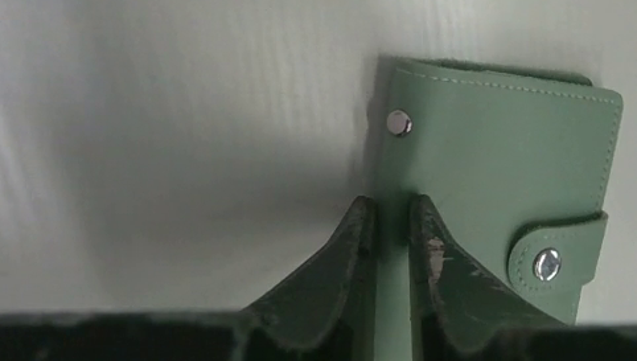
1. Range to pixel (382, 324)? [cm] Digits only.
15.1
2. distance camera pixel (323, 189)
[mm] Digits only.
147
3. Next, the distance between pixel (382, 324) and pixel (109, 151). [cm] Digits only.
7.9
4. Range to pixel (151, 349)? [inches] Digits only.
1.4
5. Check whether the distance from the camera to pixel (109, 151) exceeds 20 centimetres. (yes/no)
No.
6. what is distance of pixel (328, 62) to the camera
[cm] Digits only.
13.8
